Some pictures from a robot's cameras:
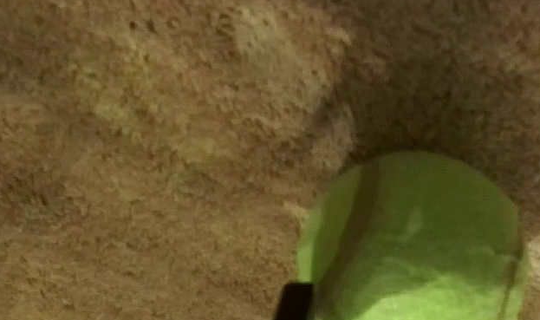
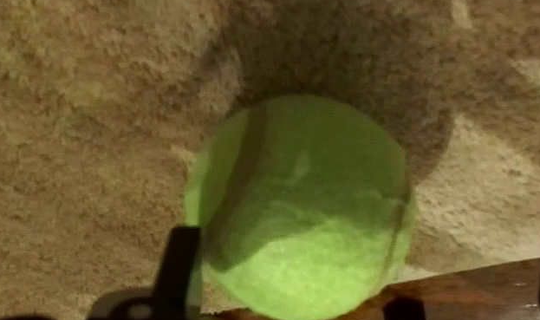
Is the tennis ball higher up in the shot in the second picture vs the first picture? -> yes
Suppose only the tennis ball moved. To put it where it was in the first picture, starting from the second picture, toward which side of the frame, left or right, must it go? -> right
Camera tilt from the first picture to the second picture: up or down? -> down
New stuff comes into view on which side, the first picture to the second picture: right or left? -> right
